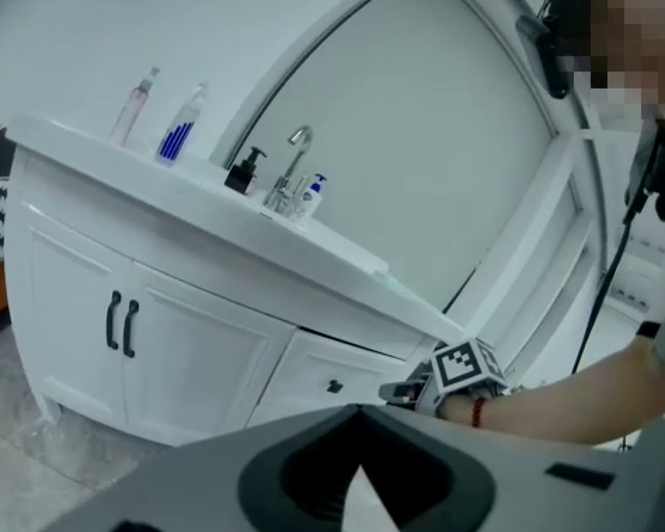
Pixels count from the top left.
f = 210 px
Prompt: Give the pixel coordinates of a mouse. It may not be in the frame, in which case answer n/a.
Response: n/a

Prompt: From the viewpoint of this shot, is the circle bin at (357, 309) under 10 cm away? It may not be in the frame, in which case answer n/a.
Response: n/a

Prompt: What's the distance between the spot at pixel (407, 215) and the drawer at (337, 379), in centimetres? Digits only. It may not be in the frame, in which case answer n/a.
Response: 92.9

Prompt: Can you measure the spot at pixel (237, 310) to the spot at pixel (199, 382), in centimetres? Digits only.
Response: 19.4

